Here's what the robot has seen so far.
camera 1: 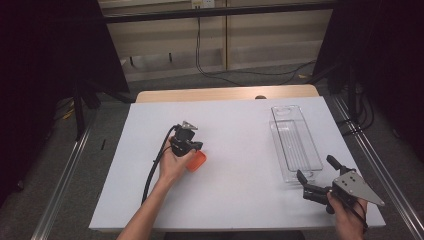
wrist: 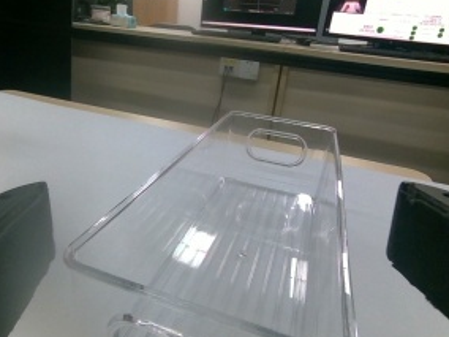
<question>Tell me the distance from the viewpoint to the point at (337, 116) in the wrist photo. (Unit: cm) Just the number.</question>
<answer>151.4</answer>
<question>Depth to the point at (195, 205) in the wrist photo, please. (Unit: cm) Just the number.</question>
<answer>27.6</answer>
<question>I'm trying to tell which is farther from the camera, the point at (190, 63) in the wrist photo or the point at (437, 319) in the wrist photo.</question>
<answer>point at (190, 63) in the wrist photo</answer>
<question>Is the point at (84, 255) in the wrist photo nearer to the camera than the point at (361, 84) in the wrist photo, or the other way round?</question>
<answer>point at (84, 255) in the wrist photo</answer>
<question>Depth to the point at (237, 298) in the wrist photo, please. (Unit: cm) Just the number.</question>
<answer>21.3</answer>
